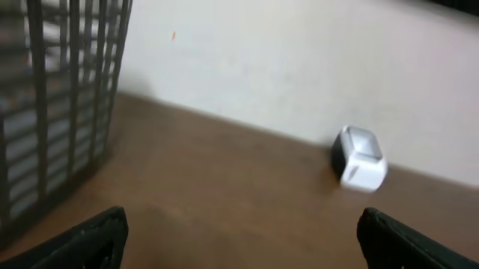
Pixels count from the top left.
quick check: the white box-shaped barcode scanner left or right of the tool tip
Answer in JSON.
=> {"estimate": "right"}
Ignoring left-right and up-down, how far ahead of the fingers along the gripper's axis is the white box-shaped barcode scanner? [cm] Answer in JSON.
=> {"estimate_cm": 33.8}
